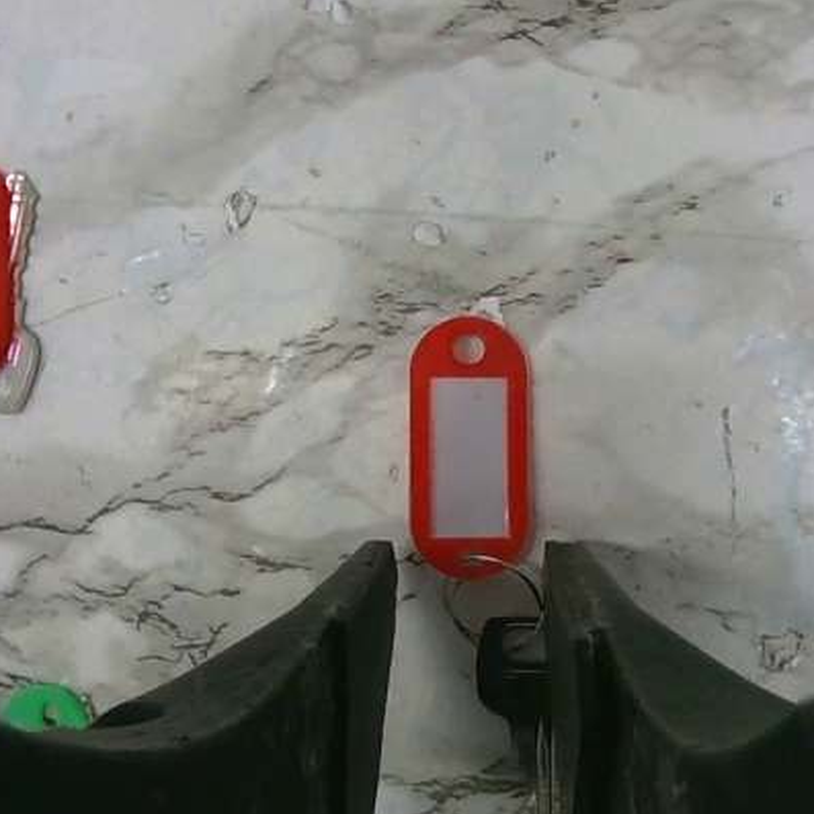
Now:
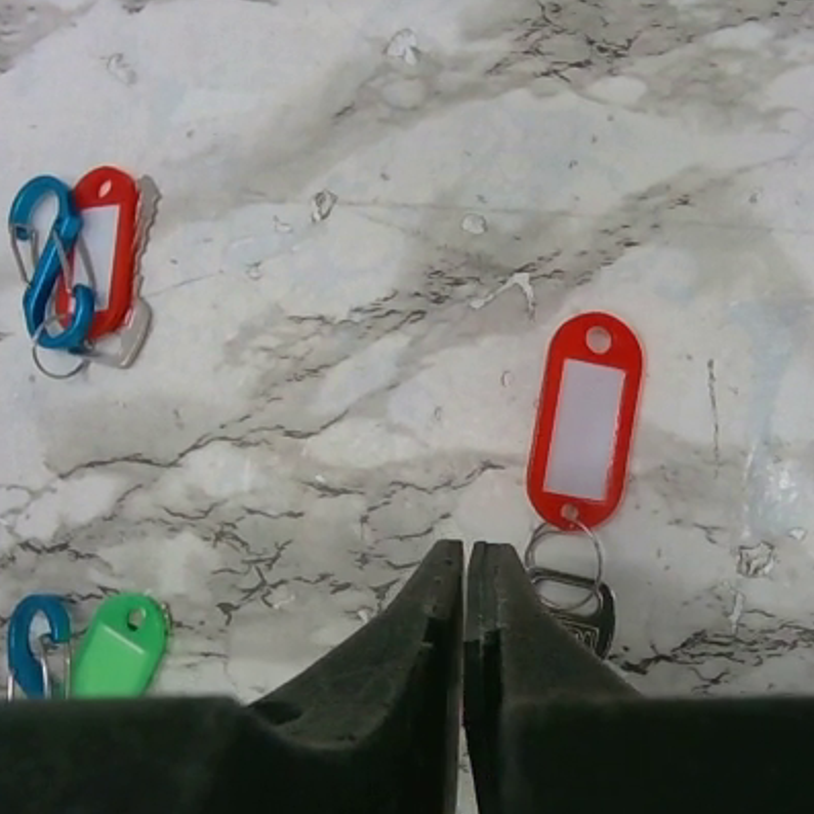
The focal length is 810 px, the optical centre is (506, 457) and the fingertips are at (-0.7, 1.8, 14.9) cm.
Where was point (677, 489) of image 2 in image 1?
[686, 566]
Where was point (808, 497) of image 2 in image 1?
out of view
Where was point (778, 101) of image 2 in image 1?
[809, 72]
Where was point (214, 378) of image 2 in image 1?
[122, 427]
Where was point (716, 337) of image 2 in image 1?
[732, 379]
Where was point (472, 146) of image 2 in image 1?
[422, 133]
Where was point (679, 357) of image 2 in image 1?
[687, 405]
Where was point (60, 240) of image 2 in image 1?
out of view
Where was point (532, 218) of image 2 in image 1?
[500, 226]
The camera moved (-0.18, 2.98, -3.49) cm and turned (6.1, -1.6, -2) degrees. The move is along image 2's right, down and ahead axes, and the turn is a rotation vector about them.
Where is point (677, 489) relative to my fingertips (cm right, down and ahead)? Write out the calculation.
Match in image 1: (686, 566)
Lens distortion: small
With the camera's turn undone = (686, 566) rotated by (-6.1, 1.6, 2) degrees = (708, 663)
Parallax in y = 663 − 489 = 174 px
Pixels from centre = 663 − 457 = 206 px
Depth = (focal length × move down − pixels from centre × move ahead) / parallax = (810 × 2.98 − 206 × (-3.49)) / 174 = (2413.8 − (-718.94)) / 174 = 3132.74 / 174 = 18.0 cm
Right of the camera = (x − centre x) × depth / focal length = (677 − 506) × 18.0 / 810 = 3.8 cm
Down from the camera = (y − centre y) × depth / focal length = (489 − 457) × 18.0 / 810 = 0.7 cm
From the fingertips = (right, down, depth) − fingertips = (3.8, 0.7, 18.0) − (-0.7, 1.8, 14.9) = (4.5, -1.1, 3.1) cm
Is that point where the fingertips would close? no
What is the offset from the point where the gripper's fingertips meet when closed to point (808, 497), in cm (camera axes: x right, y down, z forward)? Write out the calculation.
Match in image 1: out of view, so can't triangulate
Depth ≈ 17.3 cm
Right of the camera = (x − centre x) × depth / focal length = (808 − 506) × 17.3 / 810 = 6.5 cm
Down from the camera = (y − centre y) × depth / focal length = (497 − 457) × 17.3 / 810 = 0.9 cm
From the fingertips = (right, down, depth) − fingertips = (6.5, 0.9, 17.3) − (-0.7, 1.8, 14.9) = (7.2, -0.9, 2.4) cm
Is that point where the fingertips would close? no
